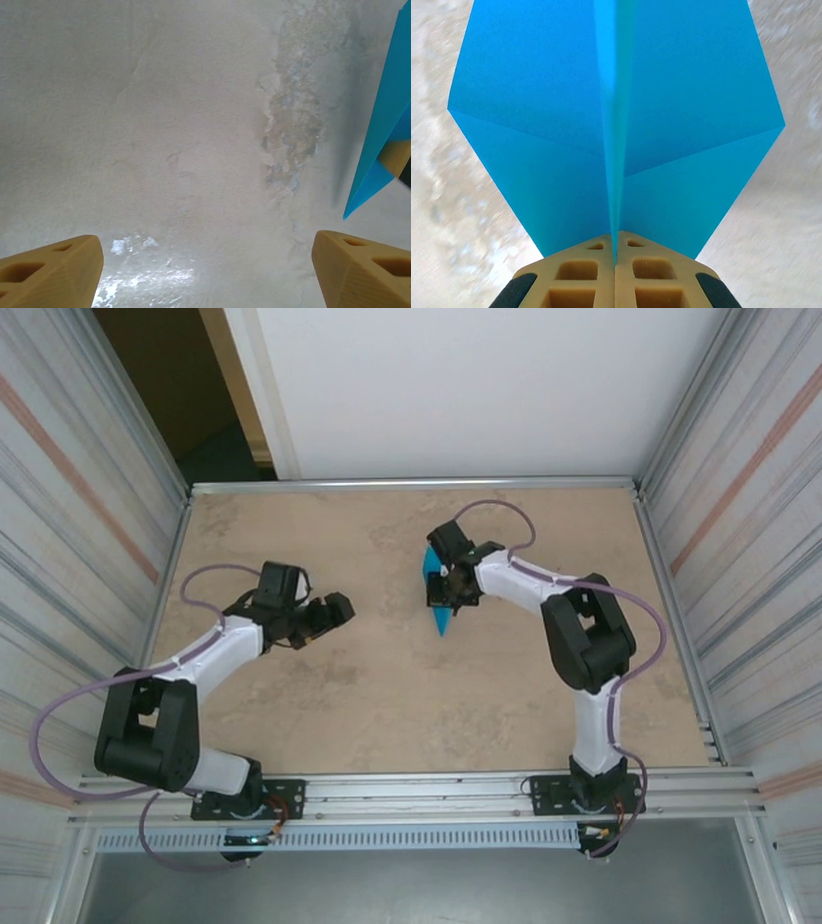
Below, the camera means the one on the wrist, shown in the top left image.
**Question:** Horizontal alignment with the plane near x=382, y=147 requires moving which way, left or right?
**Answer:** Right.

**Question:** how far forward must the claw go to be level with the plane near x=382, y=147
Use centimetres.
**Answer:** The plane near x=382, y=147 is 13.2 centimetres ahead.

